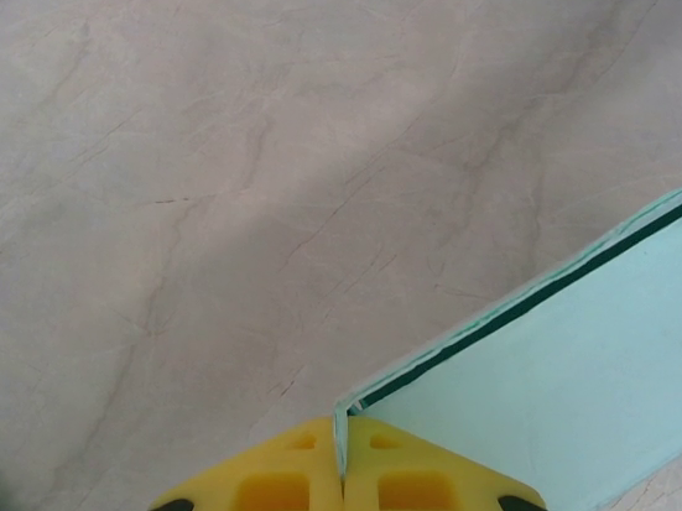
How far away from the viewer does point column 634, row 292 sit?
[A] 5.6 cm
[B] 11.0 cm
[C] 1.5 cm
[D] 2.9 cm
B
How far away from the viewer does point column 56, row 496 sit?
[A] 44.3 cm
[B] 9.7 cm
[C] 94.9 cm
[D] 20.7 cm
D
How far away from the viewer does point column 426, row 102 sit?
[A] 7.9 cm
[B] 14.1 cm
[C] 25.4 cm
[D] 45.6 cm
C
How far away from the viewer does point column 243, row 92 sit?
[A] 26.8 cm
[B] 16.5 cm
A
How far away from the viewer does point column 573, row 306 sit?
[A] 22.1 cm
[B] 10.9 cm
B
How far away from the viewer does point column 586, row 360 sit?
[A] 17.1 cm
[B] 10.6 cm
B
